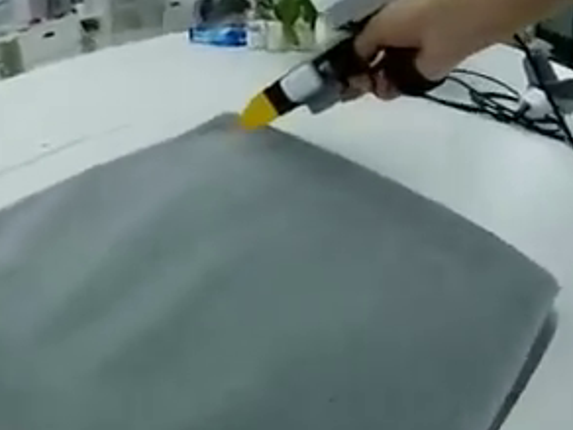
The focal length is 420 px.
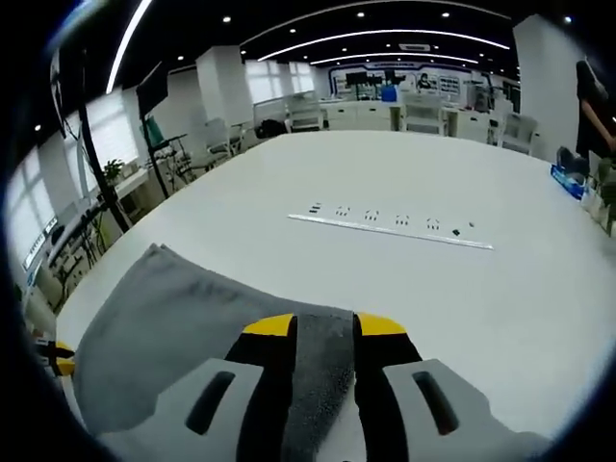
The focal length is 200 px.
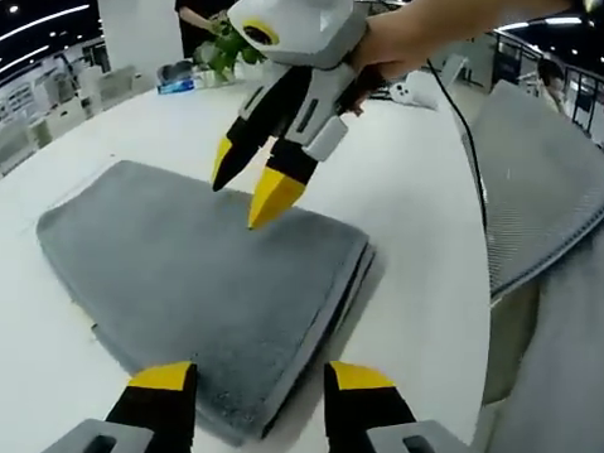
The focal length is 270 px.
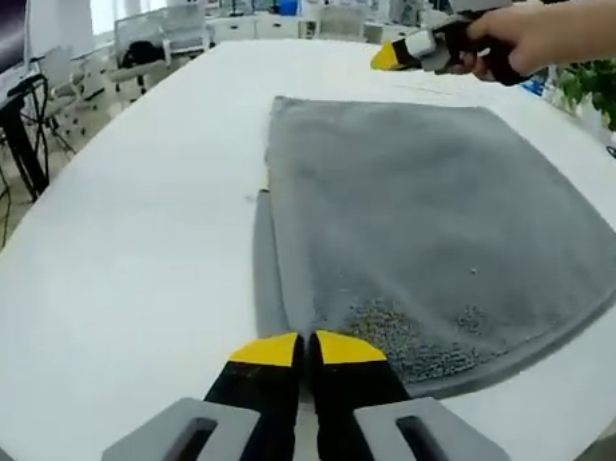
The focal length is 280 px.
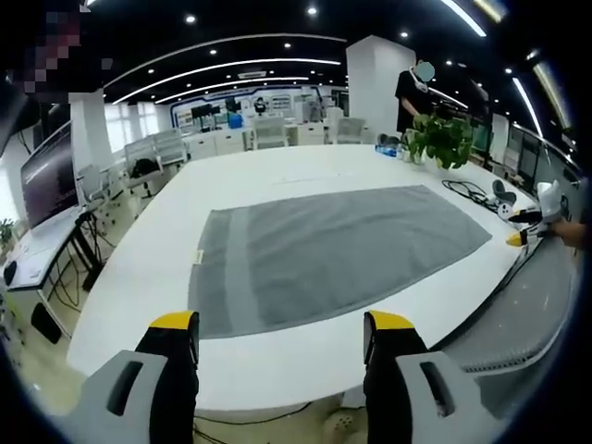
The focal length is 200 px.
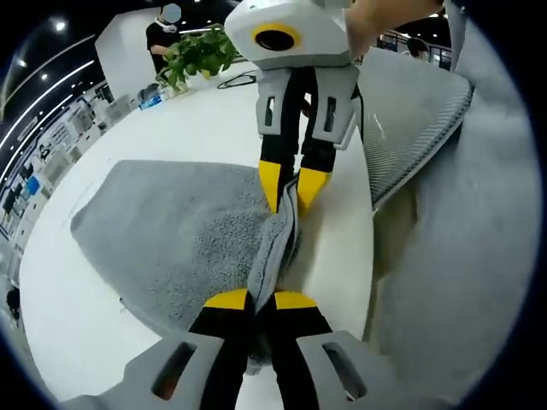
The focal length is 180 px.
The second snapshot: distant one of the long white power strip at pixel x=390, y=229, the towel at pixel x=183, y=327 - the long white power strip
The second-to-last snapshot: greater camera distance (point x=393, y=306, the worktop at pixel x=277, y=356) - point x=393, y=306
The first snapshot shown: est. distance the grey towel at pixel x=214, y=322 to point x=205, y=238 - 7.5 centimeters
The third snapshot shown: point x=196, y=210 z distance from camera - 25.0 centimeters
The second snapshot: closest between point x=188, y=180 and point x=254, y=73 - point x=188, y=180
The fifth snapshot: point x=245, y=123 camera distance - 299.4 centimeters
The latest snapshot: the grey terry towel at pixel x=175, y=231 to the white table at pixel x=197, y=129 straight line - 25.1 centimeters
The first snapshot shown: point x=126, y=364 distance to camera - 18.1 centimeters
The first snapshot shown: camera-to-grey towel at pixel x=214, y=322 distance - 21.0 centimeters
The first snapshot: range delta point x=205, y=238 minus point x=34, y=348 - 8.9 centimeters
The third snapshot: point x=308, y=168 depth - 18.2 centimeters
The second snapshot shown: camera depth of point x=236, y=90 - 321.2 centimeters
